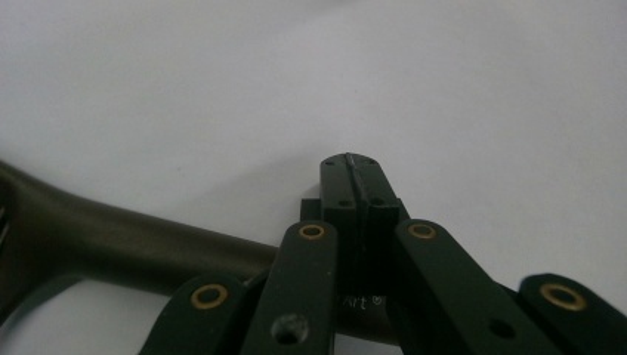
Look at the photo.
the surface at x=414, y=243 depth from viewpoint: 6.9 cm
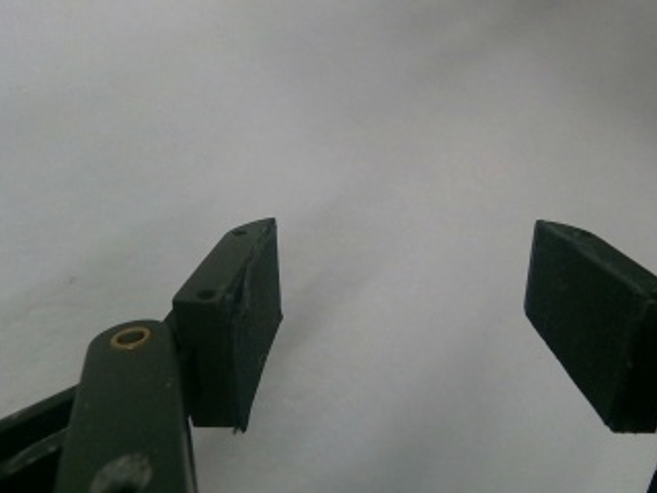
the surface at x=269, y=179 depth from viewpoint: 15.9 cm
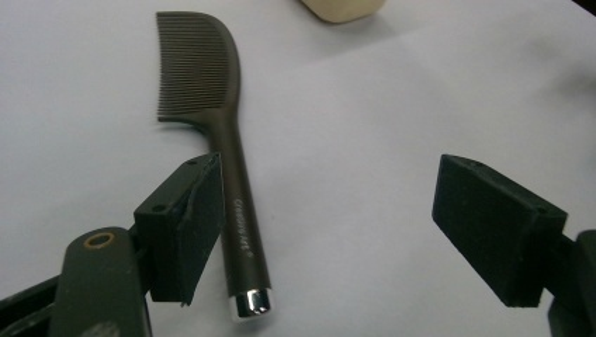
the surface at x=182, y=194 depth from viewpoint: 7.4 cm
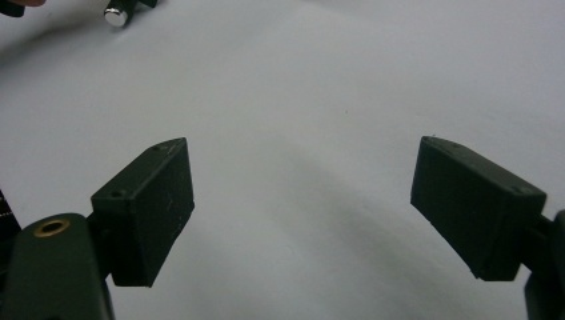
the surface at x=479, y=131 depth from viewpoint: 15.0 cm
